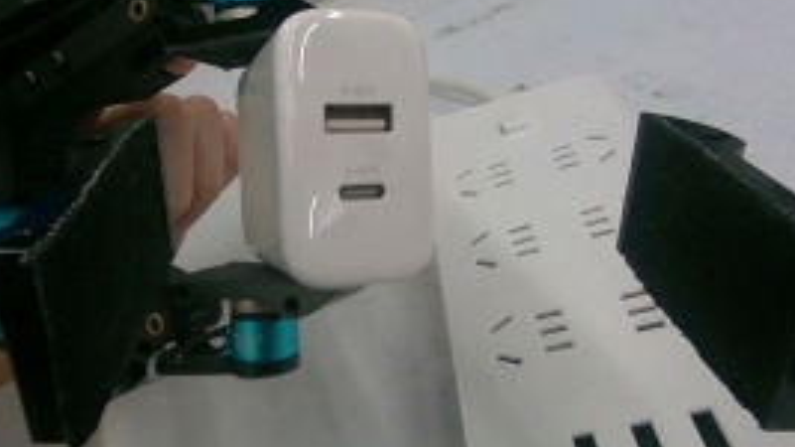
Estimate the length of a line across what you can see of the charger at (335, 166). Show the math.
Real span ≈ 4.7 cm
Edge pixels: (330, 9), (339, 286)
Apparent span = √((339 − 330)² + (286 − 9)²) = 277 px
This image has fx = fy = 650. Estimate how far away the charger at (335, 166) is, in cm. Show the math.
Distance = focal length × real span ÷ apparent span = 650 × 4.7 ÷ 277 = 11.0 cm
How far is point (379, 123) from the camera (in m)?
0.111
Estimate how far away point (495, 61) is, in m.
0.406
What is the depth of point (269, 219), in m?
0.115
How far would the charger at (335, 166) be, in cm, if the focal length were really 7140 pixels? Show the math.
Distance = focal length × real span ÷ apparent span = 7140 × 4.7 ÷ 277 = 121.1 cm
